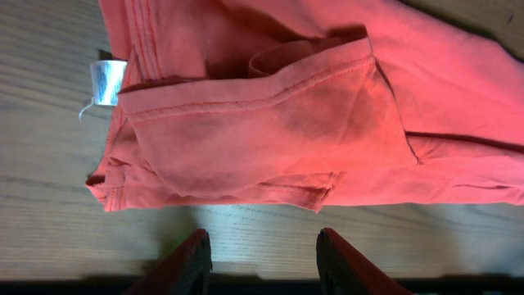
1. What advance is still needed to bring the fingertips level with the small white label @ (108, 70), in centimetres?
10.8 cm
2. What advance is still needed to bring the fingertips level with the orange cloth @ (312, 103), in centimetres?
10.9 cm
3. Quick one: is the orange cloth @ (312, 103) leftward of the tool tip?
no
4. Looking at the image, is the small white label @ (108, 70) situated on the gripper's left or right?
left
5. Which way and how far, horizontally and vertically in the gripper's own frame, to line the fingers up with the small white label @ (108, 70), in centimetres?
left 10.2 cm, up 4.2 cm
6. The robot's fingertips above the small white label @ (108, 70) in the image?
no
